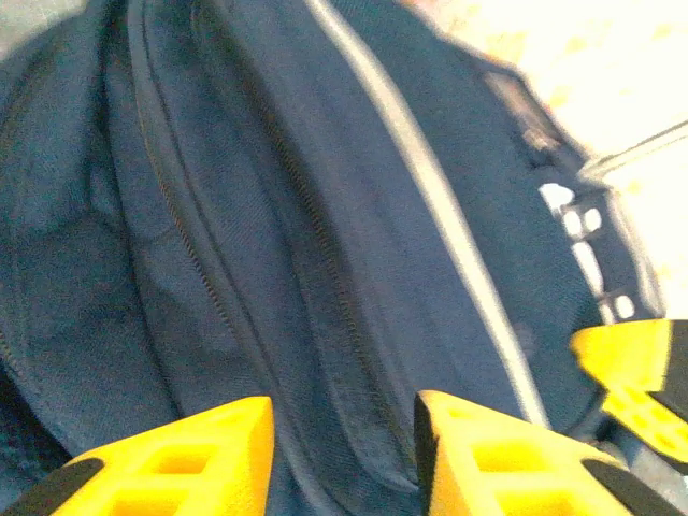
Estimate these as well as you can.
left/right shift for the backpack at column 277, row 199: Left: 0.022 m
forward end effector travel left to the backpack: 0.064 m
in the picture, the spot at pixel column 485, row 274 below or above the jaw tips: Above
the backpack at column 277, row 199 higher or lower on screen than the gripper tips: Higher
